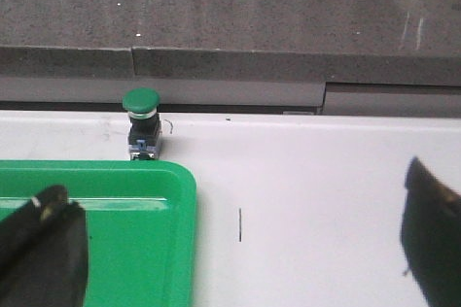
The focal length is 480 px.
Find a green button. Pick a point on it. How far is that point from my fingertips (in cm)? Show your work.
Where the fingertips would meet: at (242, 216), depth ≈ 11.7 cm
Green button: at (141, 100), depth ≈ 48.5 cm
Forward = object depth − fingertip depth = 48.5 − 11.7 = 36.8 cm
Right of the fingertips ≈ -9.3 cm
Down from the fingertips ≈ -1.6 cm
Straight-line distance = √(forward² + right² + down²) = √(36.8² + (-9.3)² + (-1.6)²) = 38.0 cm
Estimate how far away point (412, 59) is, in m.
0.537
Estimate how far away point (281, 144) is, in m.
0.547
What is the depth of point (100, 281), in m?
0.401
